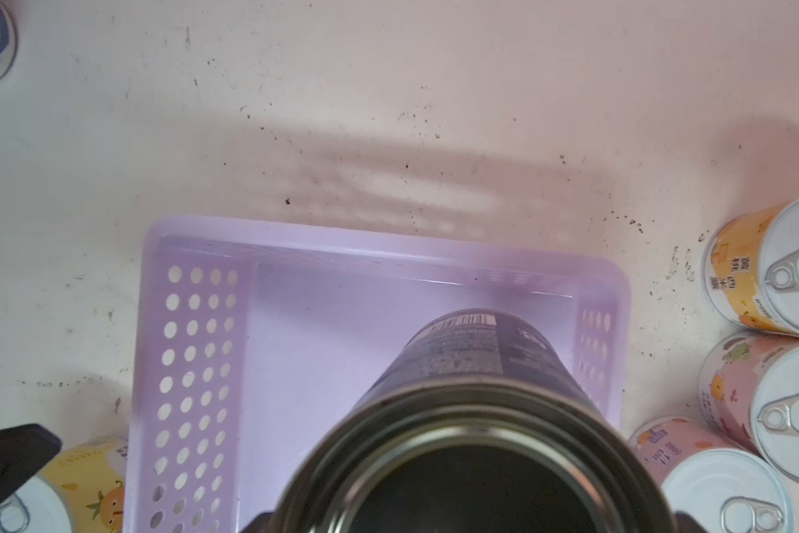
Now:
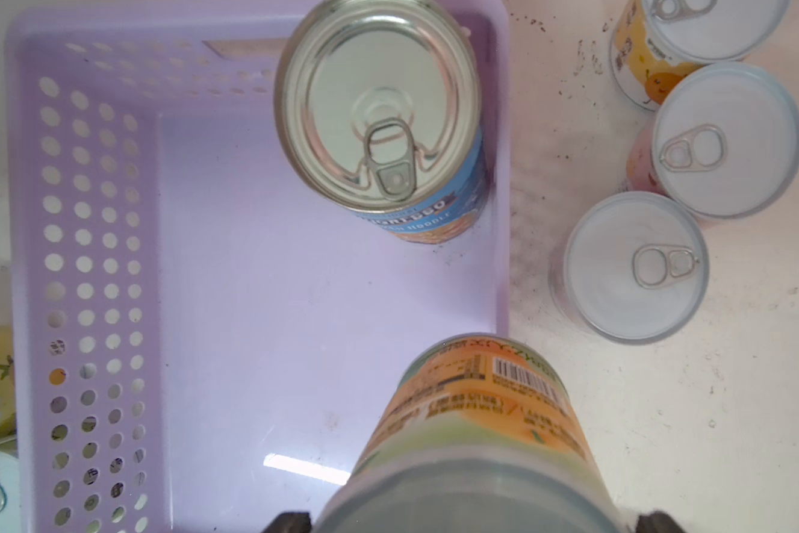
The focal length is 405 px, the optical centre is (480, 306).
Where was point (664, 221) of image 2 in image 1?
[755, 479]
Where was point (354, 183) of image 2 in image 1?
hidden
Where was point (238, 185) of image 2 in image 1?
[328, 340]
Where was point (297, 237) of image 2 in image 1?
hidden
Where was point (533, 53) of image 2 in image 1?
[629, 253]
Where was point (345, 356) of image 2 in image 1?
hidden
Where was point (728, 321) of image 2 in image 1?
out of view
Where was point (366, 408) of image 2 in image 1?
out of view
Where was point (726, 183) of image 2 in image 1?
out of view
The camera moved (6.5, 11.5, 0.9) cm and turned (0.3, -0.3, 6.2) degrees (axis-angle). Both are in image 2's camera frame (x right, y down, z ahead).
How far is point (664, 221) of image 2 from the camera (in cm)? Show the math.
Match in image 1: (755, 479)
Lens distortion: small, but non-square pixels can throw off triangulation
Estimated depth ≈ 21.3 cm
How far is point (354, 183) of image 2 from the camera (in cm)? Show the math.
Match in image 1: hidden, so can't triangulate
Estimated depth ≈ 17.1 cm
